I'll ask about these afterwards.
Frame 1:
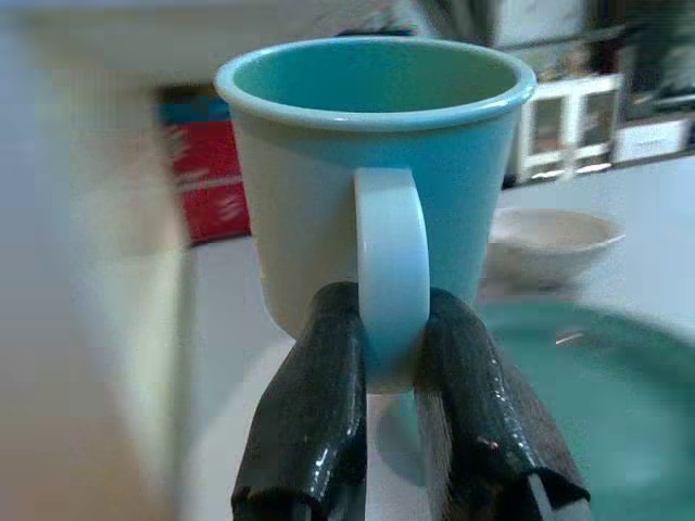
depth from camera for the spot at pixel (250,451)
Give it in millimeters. 60 millimeters from the camera.
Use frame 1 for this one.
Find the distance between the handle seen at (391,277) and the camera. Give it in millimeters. Close to 79 millimeters.
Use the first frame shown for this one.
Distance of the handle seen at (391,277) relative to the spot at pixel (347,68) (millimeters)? My estimate is 102 millimeters.
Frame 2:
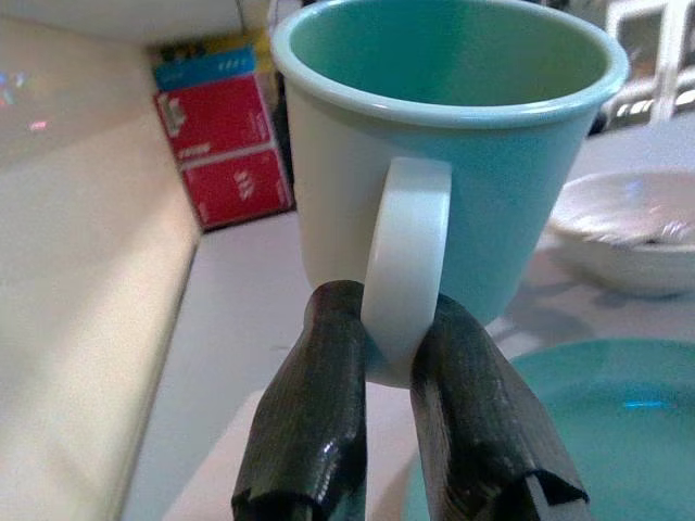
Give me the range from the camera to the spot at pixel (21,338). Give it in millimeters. It's about 223 millimeters away.
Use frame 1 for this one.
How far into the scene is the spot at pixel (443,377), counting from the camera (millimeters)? Approximately 68 millimeters.
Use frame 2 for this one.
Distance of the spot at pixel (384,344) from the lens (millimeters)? The camera is 78 millimeters from the spot at pixel (384,344).
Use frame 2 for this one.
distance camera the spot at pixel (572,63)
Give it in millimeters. Close to 116 millimeters.
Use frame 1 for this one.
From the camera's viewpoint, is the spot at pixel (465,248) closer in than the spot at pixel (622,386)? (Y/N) Y
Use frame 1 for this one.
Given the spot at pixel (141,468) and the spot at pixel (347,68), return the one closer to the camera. It looks like the spot at pixel (347,68) is nearer.
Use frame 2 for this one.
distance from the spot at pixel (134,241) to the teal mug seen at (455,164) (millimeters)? Roughly 394 millimeters in a straight line.
